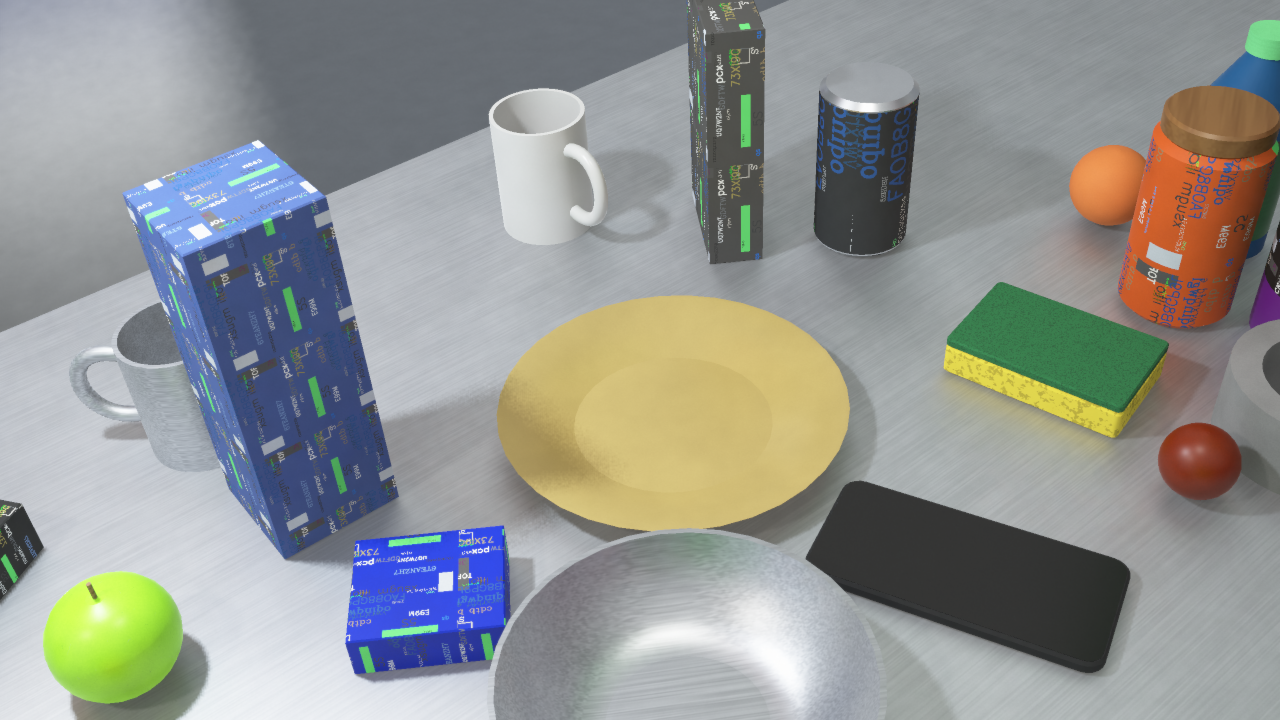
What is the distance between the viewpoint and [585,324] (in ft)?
2.771

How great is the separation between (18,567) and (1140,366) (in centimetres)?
65.7

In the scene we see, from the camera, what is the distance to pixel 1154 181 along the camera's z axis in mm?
792

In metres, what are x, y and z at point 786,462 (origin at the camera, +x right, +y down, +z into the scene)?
(0.085, 0.059, 0.747)

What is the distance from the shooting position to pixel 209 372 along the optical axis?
25.98 inches

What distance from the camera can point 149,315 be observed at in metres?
0.779

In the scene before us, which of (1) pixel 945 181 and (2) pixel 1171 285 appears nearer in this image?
(2) pixel 1171 285

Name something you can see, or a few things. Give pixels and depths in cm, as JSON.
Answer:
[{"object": "box", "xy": [428, 599], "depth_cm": 66.3}]

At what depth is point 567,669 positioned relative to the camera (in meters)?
0.640

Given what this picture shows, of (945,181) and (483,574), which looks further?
(945,181)

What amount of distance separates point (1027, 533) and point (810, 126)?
466 mm

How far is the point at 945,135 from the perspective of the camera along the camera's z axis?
3.412 ft

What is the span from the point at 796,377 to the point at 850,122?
0.178 m

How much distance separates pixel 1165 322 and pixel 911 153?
0.198 m

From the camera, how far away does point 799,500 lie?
739 mm

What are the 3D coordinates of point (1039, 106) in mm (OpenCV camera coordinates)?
(330, -209, 1068)

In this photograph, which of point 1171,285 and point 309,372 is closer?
point 309,372

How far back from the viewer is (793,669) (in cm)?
63.8
